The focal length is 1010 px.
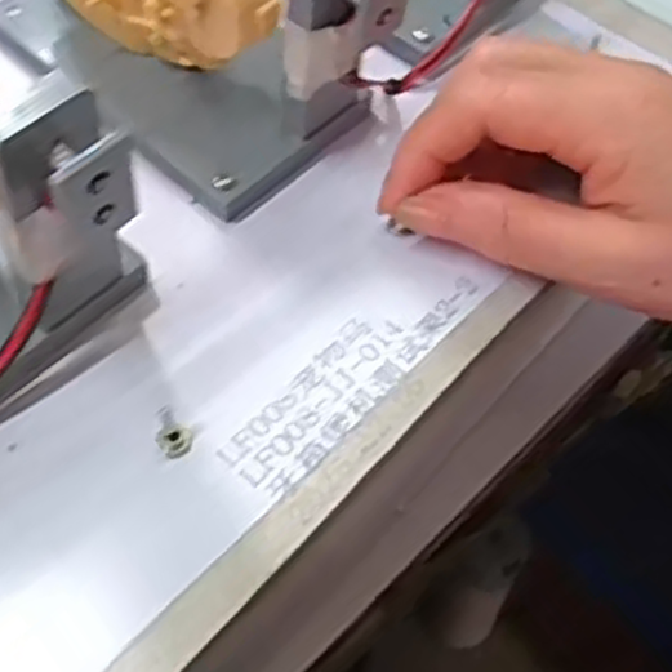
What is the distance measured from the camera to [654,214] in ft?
0.894

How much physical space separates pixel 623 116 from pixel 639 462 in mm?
592

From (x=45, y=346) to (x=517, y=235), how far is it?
13.4 centimetres

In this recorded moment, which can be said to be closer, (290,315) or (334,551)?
(290,315)

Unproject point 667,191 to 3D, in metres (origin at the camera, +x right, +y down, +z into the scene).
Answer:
(0.090, -0.039, 0.269)

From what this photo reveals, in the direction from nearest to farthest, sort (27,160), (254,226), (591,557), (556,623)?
(27,160) → (254,226) → (591,557) → (556,623)

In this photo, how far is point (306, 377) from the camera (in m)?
0.281

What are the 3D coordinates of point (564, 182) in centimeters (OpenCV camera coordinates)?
(6.8, -4.6, 29.6)

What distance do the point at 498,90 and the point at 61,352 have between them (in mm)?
141

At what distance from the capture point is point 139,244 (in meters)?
0.299

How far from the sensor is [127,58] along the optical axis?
330 millimetres

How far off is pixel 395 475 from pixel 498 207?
97 mm

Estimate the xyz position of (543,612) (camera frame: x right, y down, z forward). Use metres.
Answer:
(0.211, 0.276, 1.062)

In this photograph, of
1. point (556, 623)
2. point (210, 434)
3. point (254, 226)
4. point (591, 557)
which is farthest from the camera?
point (556, 623)

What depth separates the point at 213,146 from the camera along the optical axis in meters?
0.317

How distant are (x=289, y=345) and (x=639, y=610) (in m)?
0.640

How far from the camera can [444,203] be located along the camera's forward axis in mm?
291

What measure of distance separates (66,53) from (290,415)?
0.494 feet

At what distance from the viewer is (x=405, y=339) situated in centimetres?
29.0

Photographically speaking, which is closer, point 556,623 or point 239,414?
point 239,414

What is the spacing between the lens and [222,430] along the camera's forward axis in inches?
10.60

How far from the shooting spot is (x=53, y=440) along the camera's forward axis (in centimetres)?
26.3
